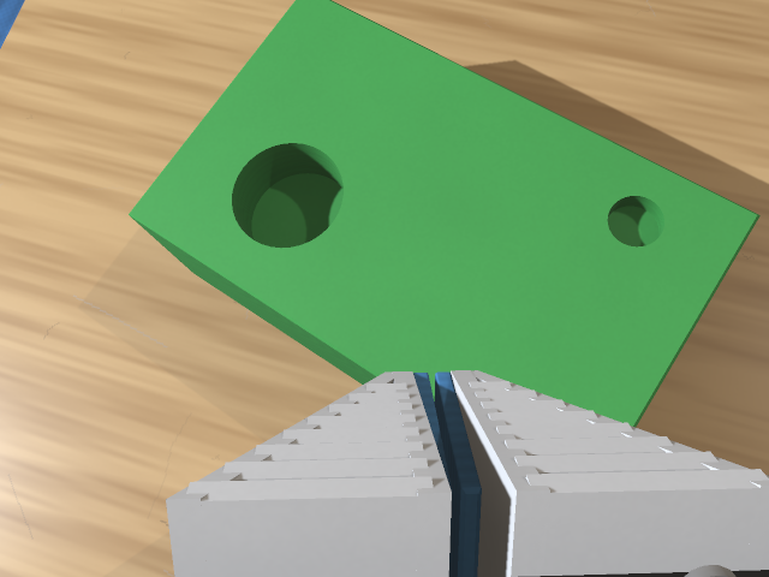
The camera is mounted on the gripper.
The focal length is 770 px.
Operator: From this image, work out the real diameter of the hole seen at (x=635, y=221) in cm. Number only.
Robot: 1.0
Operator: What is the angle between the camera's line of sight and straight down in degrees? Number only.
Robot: 19
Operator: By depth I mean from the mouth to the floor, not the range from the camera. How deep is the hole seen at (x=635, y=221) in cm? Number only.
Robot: 0.5
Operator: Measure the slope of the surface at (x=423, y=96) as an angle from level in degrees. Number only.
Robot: 0
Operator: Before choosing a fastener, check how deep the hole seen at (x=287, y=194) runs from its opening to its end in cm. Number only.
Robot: 1.4
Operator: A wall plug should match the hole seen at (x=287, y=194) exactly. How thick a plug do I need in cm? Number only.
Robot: 2.2
